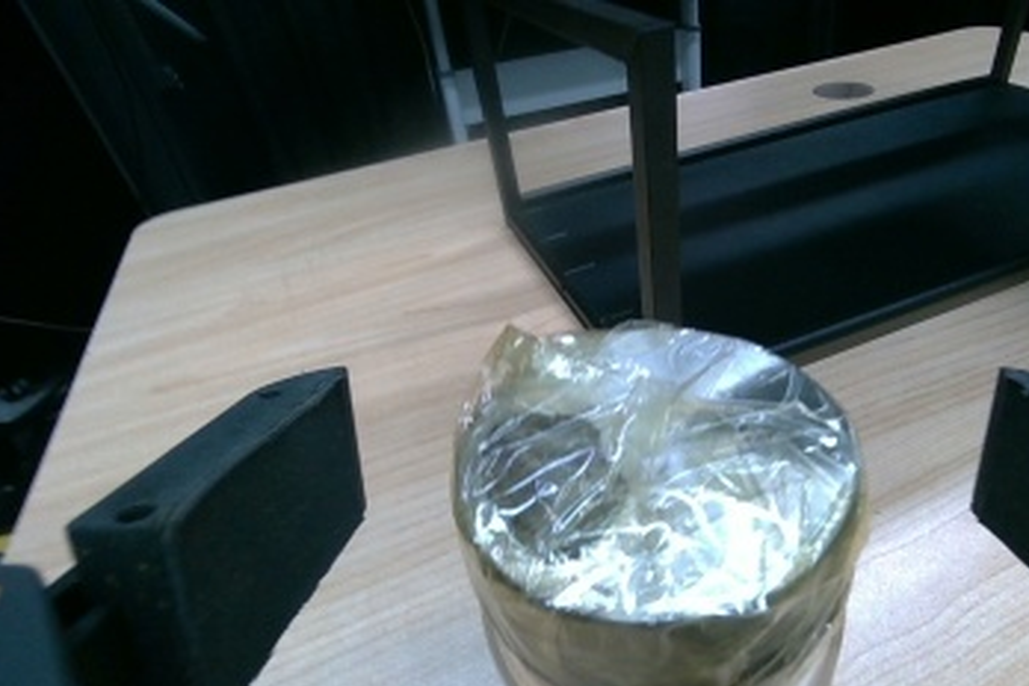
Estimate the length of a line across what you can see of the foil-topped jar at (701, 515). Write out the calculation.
Actual span ≈ 4.8 cm
Edge pixels: (453, 515), (867, 515)
Apparent span = 867 - 453 = 414 px
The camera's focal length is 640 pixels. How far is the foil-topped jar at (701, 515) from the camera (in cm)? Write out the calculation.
Depth = focal length * actual span / apparent span = 640 * 4.8 / 414 = 7.4 cm
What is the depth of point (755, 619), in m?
0.063
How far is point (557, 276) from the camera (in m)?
0.278
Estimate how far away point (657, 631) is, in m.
0.063
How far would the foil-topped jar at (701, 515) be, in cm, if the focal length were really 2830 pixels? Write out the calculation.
Depth = focal length * actual span / apparent span = 2830 * 4.8 / 414 = 32.8 cm
